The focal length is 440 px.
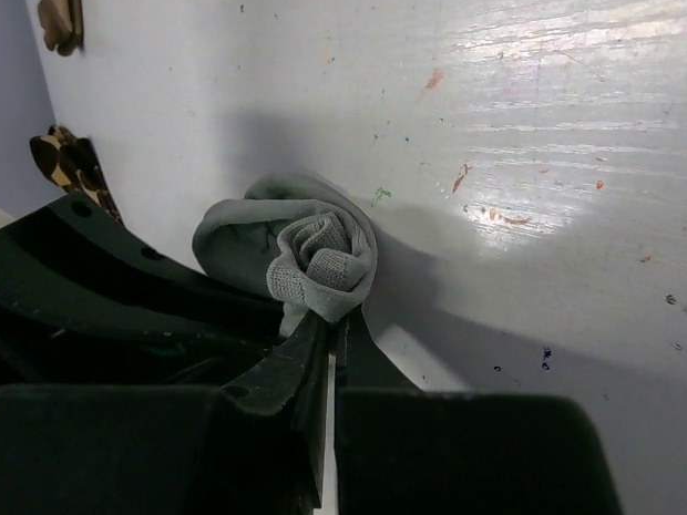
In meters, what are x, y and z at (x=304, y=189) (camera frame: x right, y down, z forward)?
(-0.015, -0.026, 0.167)

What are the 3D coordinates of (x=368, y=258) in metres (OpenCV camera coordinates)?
(0.008, 0.000, 0.141)

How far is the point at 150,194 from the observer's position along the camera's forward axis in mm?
330

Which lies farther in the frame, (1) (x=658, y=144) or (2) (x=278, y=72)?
(2) (x=278, y=72)

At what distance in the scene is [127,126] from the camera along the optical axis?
33.2cm

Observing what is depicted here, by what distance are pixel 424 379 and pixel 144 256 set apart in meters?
0.12

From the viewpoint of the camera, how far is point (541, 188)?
0.330 ft

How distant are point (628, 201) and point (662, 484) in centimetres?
6.5

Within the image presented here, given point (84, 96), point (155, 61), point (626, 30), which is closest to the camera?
point (626, 30)

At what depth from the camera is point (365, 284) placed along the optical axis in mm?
137

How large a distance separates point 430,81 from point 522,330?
7.1cm

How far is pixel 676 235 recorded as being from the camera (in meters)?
0.08

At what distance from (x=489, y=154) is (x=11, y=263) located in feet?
0.50

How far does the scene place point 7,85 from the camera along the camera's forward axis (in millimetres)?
553

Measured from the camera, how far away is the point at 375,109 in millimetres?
135

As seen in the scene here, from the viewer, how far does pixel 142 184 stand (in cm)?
33.8

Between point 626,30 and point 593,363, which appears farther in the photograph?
point 593,363

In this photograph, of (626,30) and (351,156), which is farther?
(351,156)

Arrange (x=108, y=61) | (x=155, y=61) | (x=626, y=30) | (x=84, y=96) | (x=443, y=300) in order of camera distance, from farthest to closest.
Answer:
1. (x=84, y=96)
2. (x=108, y=61)
3. (x=155, y=61)
4. (x=443, y=300)
5. (x=626, y=30)

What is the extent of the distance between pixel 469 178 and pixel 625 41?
0.04 metres

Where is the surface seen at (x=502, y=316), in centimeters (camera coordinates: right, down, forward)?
(4.3, 1.6, 11.8)

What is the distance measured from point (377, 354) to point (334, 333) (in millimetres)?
24

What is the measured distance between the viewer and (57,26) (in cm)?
36.0
